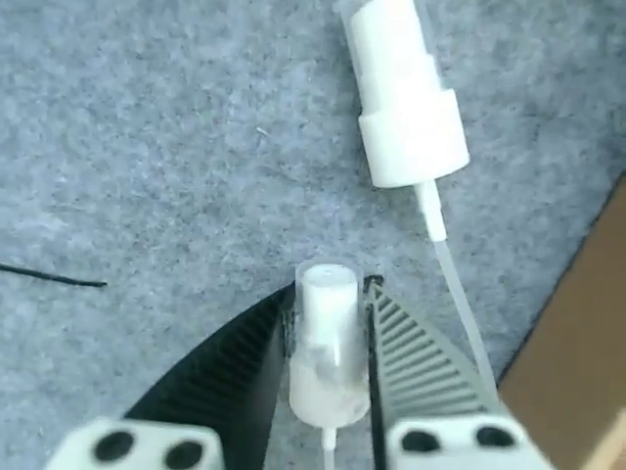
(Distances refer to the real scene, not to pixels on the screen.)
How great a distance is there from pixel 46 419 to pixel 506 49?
173mm

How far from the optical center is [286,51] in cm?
10.6

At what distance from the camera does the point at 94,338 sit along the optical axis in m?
0.134

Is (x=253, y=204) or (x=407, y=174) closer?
(x=407, y=174)

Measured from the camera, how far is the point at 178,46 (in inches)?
4.21

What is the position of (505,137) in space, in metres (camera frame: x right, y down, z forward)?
(0.048, -0.024, 0.111)

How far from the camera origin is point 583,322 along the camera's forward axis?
10.9 centimetres

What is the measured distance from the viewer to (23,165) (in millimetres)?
118

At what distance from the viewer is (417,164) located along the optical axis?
0.093 meters

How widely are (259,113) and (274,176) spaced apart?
0.65 inches

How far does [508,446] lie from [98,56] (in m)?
0.120

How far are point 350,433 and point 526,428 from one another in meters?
0.053

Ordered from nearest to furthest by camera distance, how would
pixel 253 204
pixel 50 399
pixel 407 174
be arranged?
pixel 407 174 < pixel 253 204 < pixel 50 399

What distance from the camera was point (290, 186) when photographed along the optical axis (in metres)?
0.117

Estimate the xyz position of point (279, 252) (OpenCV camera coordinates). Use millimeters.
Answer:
(-9, 5, 123)

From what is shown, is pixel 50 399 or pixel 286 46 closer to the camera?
pixel 286 46

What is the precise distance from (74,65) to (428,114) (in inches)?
3.39

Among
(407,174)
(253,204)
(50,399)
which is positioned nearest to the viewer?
(407,174)

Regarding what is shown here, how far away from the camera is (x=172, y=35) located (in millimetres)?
106

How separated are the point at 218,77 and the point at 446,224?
70 mm

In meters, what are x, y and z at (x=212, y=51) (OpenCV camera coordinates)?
(-0.024, -0.044, 0.107)

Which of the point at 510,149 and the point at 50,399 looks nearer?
the point at 510,149

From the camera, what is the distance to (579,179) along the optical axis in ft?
0.373
